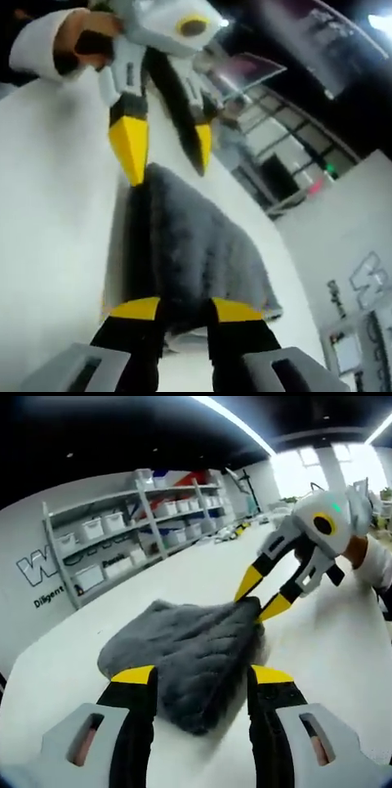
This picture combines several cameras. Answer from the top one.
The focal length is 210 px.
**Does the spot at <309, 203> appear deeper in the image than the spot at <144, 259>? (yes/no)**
Yes

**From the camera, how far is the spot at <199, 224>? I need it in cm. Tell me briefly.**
From the lens, the spot at <199, 224> is about 18.9 centimetres away.

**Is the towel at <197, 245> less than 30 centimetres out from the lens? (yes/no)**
Yes

